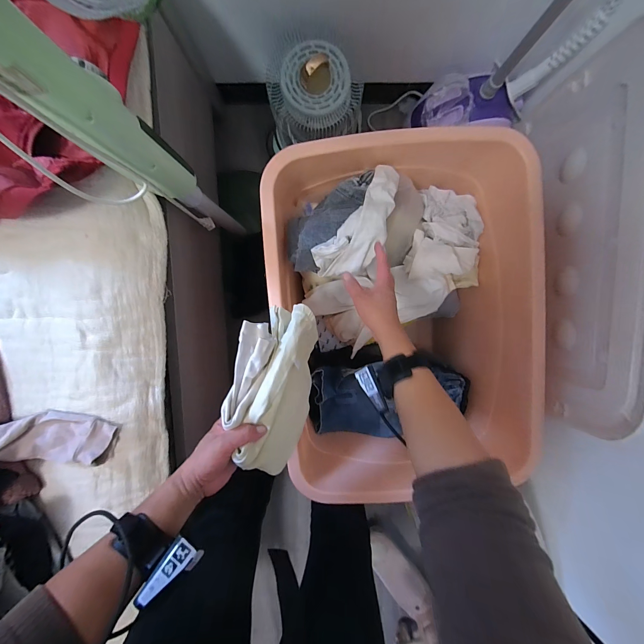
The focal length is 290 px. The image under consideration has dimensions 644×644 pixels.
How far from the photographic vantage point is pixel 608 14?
1.863 feet

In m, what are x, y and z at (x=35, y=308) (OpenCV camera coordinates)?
(-0.477, -0.023, 0.484)

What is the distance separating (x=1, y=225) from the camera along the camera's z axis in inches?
18.07

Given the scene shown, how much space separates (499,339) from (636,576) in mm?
428

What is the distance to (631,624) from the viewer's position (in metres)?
0.433

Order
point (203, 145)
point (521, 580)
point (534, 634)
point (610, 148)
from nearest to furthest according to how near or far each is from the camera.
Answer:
1. point (534, 634)
2. point (521, 580)
3. point (610, 148)
4. point (203, 145)

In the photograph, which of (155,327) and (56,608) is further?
(155,327)

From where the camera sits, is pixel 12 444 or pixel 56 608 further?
pixel 12 444

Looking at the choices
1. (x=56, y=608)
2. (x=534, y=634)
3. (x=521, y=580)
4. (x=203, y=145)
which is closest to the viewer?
(x=534, y=634)

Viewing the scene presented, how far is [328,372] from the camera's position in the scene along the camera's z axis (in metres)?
0.843

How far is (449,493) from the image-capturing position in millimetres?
283

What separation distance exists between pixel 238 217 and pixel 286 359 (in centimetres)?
96.7

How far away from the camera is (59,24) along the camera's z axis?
0.392m

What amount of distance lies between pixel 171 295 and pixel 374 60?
0.849 metres

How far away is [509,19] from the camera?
673 millimetres

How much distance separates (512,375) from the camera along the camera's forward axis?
0.657 meters

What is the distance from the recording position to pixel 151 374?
52.6 centimetres

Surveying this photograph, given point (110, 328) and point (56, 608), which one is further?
point (110, 328)

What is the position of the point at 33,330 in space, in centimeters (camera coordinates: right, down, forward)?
(-48.7, 1.4, 49.1)

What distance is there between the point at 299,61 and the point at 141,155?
490 mm

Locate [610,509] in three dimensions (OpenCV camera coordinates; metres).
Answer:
(0.477, 0.311, 0.480)

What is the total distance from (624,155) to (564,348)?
38.0cm

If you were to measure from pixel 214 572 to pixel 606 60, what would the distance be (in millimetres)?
1233
